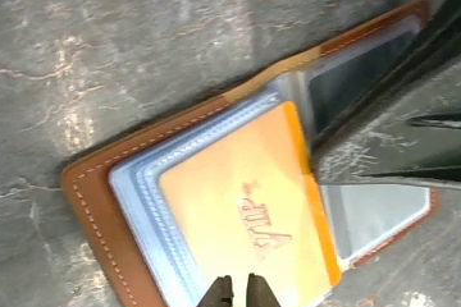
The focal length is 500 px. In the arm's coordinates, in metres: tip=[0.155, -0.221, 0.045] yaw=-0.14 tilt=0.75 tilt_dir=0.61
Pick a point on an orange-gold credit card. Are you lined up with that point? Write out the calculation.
Orange-gold credit card: pixel (238, 197)
Spot straight below the gripper: (192, 258)
Offset right in the picture: about 0.019 m
Offset up in the picture: about 0.018 m
Picture right, in the arm's axes = (cos(yaw), sin(yaw)) = (cos(-0.14), sin(-0.14)) = (0.990, -0.140)
Picture up, in the arm's axes = (-sin(yaw), cos(yaw)) = (0.140, 0.990)
Move = offset right * picture right + offset up * picture up = 0.019 * (0.990, -0.140) + 0.018 * (0.140, 0.990) = (0.021, 0.015) m
New position = tip + move = (0.155, -0.221) + (0.021, 0.015) = (0.176, -0.206) m
Distance to move = sqrt(0.021^2 + 0.015^2) = 0.026 m
Lined up (within 0.02 m)? 0.026 >= 0.02, so no
